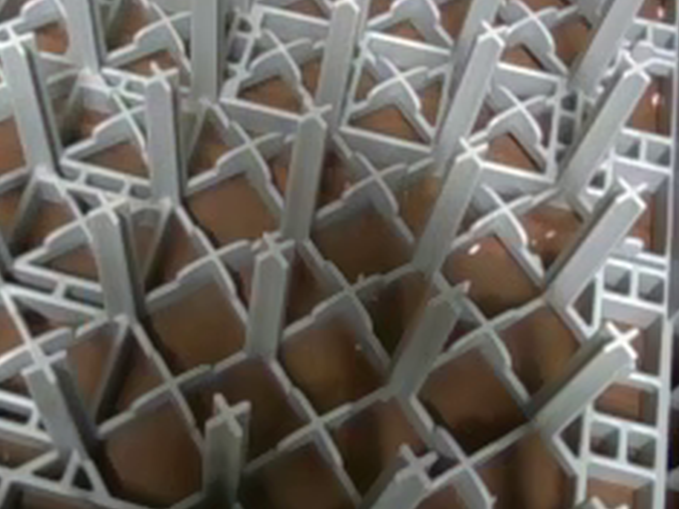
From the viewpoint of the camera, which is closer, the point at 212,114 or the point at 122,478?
the point at 122,478

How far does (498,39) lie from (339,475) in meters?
0.169

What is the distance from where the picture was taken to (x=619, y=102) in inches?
14.46

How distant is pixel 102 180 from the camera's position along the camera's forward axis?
376 mm

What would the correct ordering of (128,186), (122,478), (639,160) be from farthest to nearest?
(639,160) > (128,186) > (122,478)

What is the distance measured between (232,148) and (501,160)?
0.115m

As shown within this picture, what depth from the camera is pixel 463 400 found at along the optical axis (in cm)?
35.6

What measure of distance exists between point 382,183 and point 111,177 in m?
0.111

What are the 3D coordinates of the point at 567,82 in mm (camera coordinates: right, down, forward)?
(101, -78, 426)

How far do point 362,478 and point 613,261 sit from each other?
0.135 metres

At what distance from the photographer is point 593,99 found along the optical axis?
0.418 meters

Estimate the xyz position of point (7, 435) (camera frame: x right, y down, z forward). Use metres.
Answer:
(-0.116, 0.063, 0.322)

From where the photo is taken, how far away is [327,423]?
332 millimetres

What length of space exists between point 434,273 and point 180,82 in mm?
138

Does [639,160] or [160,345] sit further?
[639,160]

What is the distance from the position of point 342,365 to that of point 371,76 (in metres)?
0.136

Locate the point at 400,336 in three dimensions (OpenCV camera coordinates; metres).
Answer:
(0.022, 0.031, 0.365)

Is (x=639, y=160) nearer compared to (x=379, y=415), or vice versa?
(x=379, y=415)

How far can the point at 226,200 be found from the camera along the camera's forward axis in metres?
0.385

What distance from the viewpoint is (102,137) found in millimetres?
379

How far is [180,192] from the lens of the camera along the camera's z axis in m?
0.373

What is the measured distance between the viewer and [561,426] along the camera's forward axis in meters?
0.343

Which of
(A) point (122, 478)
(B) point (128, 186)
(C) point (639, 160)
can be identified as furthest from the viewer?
(C) point (639, 160)
